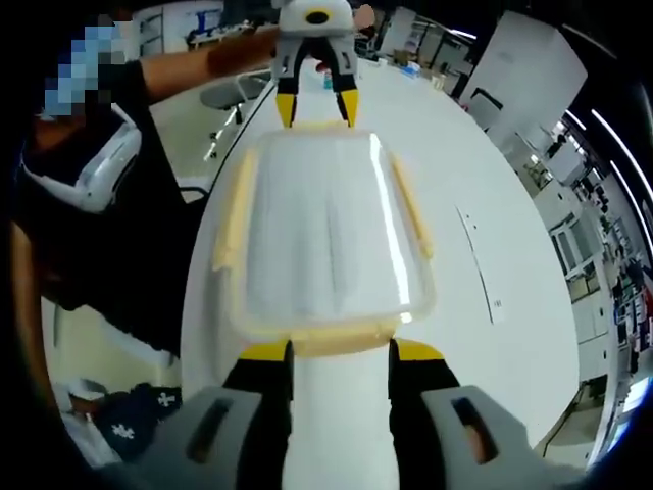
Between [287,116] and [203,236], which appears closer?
[287,116]

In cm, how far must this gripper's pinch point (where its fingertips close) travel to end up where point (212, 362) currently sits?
24.3

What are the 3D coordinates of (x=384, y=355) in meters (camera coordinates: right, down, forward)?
(0.070, 0.163, 0.290)

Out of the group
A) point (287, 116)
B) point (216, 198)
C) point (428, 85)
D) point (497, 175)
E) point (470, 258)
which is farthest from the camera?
point (428, 85)

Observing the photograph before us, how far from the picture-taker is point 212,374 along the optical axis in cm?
22.7

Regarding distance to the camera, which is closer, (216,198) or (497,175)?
(216,198)

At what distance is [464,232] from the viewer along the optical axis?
45.1cm

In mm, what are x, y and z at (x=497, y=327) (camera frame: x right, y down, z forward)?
(344, 171, 346)

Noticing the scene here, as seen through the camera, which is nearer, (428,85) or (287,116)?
(287,116)

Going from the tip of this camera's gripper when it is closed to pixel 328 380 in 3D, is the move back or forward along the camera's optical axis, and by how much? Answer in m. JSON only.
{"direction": "forward", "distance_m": 0.132}

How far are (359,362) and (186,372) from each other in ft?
0.86

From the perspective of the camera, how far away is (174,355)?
0.41m

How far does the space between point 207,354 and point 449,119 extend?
124.0 centimetres

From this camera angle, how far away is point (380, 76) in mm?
998

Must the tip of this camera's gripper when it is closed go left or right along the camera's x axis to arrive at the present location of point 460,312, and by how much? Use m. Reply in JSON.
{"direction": "right", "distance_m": 0.222}

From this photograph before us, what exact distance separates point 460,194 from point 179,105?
126.44 inches

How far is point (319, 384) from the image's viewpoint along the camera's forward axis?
0.835 ft

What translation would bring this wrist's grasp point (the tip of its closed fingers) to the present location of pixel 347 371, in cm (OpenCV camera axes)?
(0.2, 12.0, 14.3)

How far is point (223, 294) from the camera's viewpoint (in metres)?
0.29

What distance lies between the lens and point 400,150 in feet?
1.82

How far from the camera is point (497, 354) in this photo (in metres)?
0.32

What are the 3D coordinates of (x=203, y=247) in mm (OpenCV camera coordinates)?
(-228, 0, 314)

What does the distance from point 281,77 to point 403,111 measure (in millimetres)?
739

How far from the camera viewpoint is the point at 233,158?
0.42m

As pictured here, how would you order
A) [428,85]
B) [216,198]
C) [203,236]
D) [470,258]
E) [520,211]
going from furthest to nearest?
1. [428,85]
2. [520,211]
3. [470,258]
4. [216,198]
5. [203,236]

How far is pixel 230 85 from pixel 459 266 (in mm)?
1851

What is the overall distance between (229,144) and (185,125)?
82.4 cm
